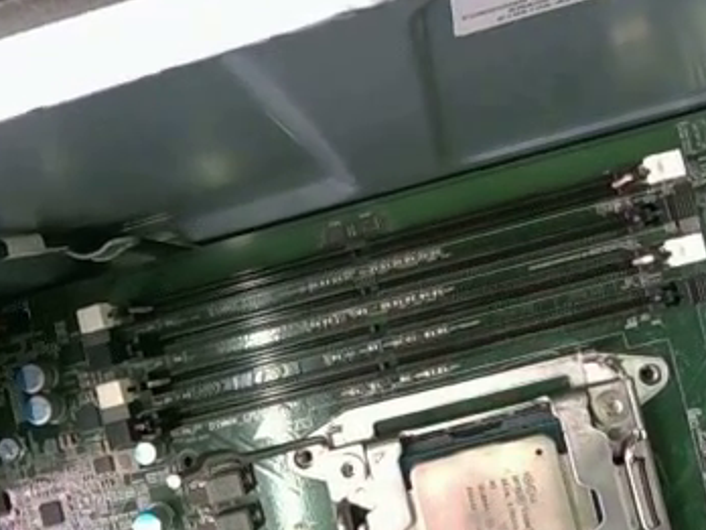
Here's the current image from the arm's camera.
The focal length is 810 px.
From the viewpoint of this photo, point (173, 421) is 22.0 centimetres away.
The camera sees point (461, 303) at a depth of 21.1 centimetres.
For point (688, 352) versus point (185, 43), the deeper object is point (688, 352).
